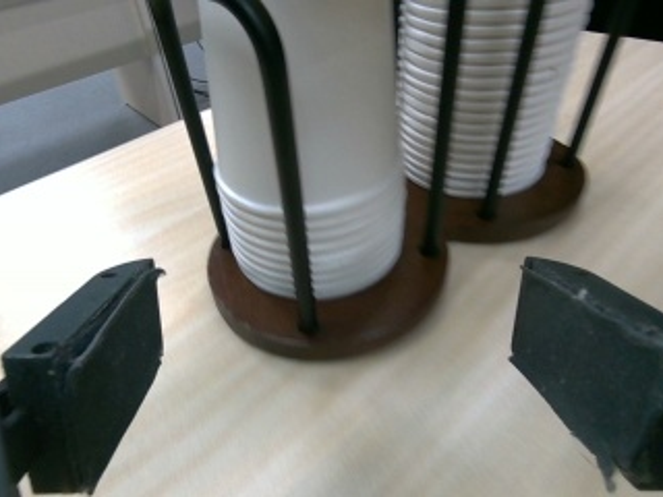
Camera distance of the spot at 305,133, in m? Leave out the unit. Answer: 0.134
how far the rack at 330,307 from the spot at 632,79
(in m) Leave out the unit. Not visible? Then just say None. Answer: 0.311
